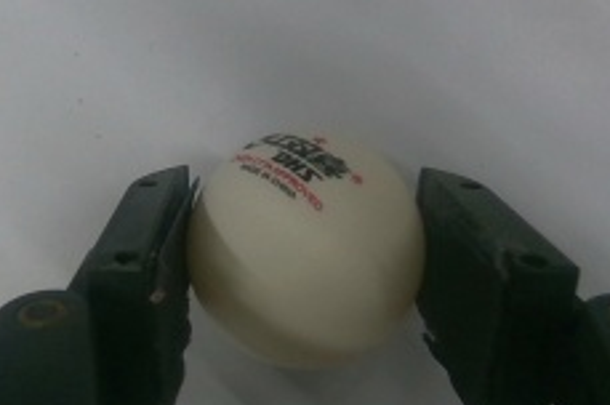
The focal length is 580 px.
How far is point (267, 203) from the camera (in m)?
0.082
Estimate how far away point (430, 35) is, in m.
0.130
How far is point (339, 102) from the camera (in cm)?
12.7
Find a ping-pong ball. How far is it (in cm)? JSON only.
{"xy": [305, 241], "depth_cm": 8.0}
